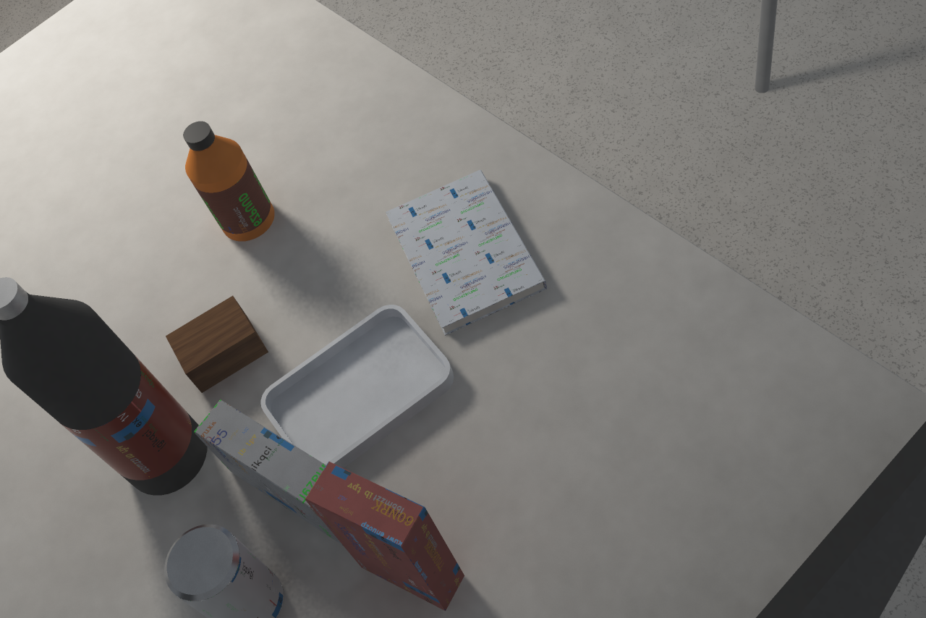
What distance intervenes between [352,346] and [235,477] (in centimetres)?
18.0

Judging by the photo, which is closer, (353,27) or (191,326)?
(191,326)

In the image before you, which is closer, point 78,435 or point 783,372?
point 78,435

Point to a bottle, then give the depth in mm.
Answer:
(98, 389), 877 mm

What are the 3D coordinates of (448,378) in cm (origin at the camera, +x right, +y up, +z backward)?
(-1.4, -6.9, -103.4)

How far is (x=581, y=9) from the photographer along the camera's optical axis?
227.7cm

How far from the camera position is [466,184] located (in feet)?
3.80

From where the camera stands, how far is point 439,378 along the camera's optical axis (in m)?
1.05

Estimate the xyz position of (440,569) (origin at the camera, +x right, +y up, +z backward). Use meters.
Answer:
(-0.019, -0.221, -0.875)

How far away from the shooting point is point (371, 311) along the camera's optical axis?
1.11 metres

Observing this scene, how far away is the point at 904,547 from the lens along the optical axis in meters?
1.05

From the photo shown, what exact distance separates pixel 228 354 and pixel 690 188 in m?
1.15

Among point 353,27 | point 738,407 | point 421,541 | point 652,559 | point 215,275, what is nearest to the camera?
point 421,541

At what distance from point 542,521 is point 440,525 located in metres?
0.10

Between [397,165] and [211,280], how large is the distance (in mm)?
253

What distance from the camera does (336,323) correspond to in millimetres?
1112

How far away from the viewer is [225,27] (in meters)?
1.40

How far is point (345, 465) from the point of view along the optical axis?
101.8cm
